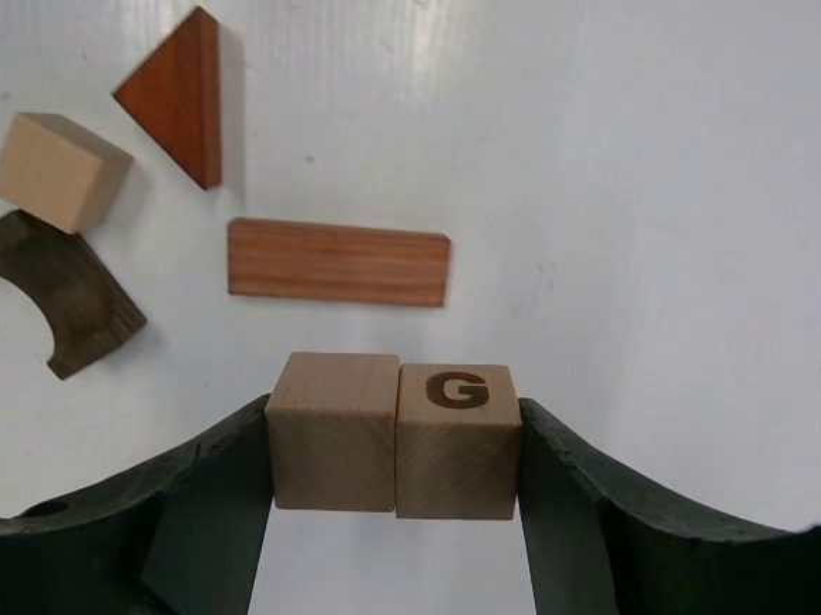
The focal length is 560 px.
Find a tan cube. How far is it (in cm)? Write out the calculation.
Location: (59, 171)
Edges: (34, 214), (80, 127)
Apparent size = sqrt((80 - 34)^2 + (214 - 127)^2) = 98 px
Real size: about 3.6 cm
Depth = focal length * real size / apparent size = 560 * 3.6 / 98 = 20.6 cm
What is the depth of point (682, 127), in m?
0.24
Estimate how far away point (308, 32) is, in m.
0.21
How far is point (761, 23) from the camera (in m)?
0.23
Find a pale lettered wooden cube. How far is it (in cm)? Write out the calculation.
Location: (457, 419)
Edges: (458, 366), (458, 518)
Apparent size = 518 - 366 = 152 px
Real size: about 3.8 cm
Depth = focal length * real size / apparent size = 560 * 3.8 / 152 = 14.0 cm
